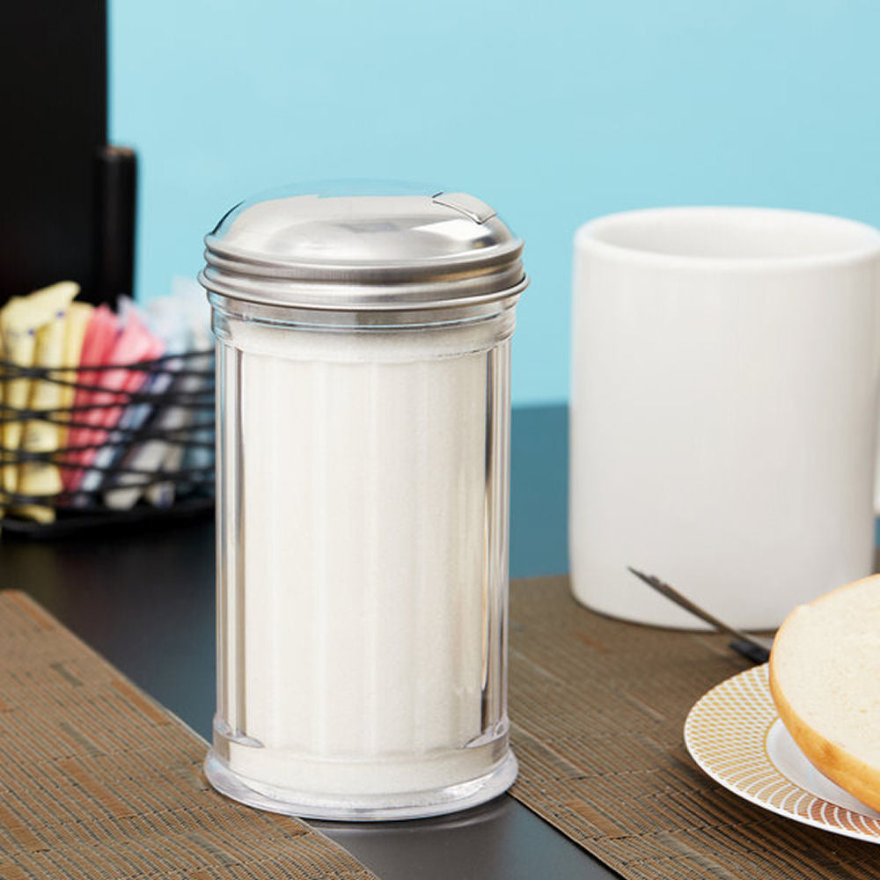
Q: 4.8 cm of clearance, enough for the glass sugar shaker? Yes or no?
A: no
Q: Between the glass sugar shaker and the ribbed glass base, which object is physically bigger?
A: the glass sugar shaker
Q: So how long's the pink sugar packet at (88, 356)?
A: around 6.0 cm
Q: length the domed metal lid at (363, 250) please
A: around 6.8 cm
